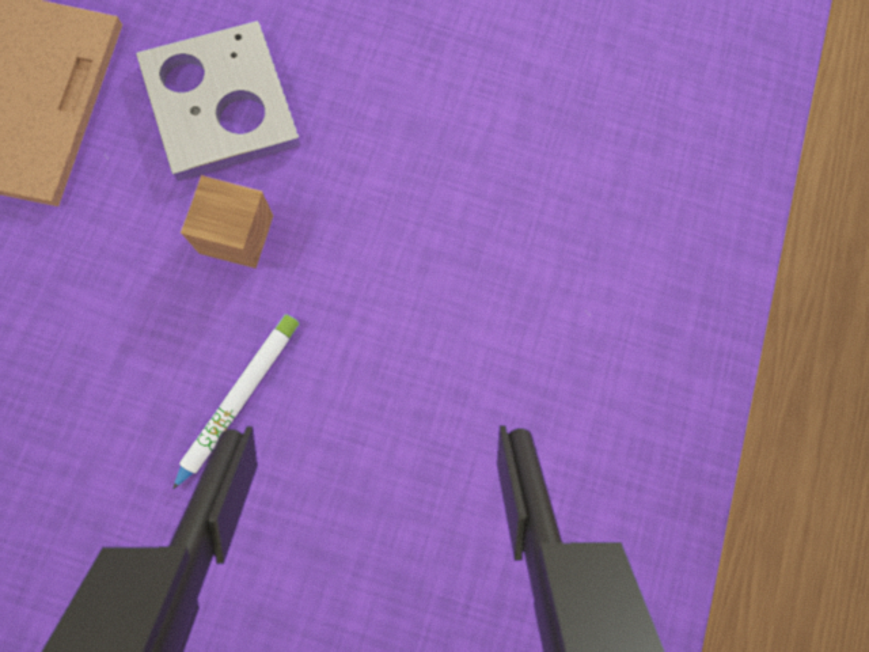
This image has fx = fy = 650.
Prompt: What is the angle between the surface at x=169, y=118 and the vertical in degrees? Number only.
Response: 90

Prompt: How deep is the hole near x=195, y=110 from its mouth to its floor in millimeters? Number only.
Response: 5

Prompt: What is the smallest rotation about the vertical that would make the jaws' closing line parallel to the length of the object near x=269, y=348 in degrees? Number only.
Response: 58

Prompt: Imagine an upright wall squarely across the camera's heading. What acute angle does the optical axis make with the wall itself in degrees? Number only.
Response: 13

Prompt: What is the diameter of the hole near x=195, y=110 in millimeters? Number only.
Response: 8

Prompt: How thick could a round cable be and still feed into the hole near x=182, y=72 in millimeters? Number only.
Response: 32

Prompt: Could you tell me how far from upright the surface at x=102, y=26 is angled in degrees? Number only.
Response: 90

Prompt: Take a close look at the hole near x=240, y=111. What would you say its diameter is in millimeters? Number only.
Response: 35

